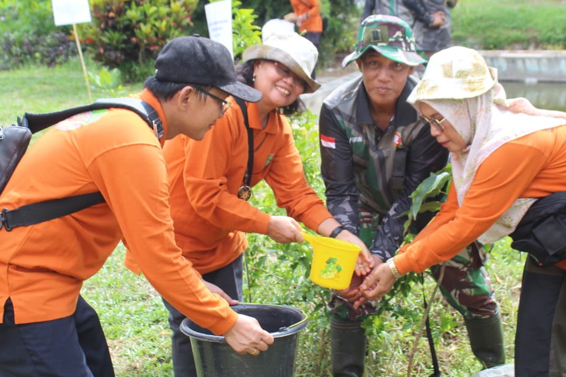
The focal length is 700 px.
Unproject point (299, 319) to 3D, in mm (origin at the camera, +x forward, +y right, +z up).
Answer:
(2696, 63, -504)

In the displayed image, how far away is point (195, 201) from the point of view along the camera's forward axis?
9.21 feet

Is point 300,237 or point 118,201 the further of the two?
point 300,237

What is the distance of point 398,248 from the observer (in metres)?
3.17

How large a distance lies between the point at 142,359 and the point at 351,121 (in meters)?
1.76

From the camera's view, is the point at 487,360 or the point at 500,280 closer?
the point at 487,360

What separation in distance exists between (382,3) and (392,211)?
6.08 m

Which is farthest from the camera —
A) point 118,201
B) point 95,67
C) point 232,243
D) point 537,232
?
point 95,67

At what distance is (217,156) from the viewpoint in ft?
9.23

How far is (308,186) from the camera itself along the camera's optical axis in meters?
3.27

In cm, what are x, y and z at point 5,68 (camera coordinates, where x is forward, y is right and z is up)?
(1416, -556, 240)

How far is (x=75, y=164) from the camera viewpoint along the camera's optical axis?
209cm

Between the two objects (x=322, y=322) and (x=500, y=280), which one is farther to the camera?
(x=500, y=280)

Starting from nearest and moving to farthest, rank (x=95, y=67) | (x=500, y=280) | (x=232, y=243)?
(x=232, y=243), (x=500, y=280), (x=95, y=67)

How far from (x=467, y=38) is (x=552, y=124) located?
15187 millimetres

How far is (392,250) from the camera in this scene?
312 centimetres

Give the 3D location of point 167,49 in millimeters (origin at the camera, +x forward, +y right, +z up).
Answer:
(2266, -372, 451)

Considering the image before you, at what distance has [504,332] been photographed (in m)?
3.88

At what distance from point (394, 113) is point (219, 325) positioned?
4.29 feet

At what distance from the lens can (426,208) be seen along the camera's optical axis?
119 inches

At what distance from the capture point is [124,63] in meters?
11.6

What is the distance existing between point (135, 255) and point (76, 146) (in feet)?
1.22

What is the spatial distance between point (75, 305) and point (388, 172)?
1517 millimetres
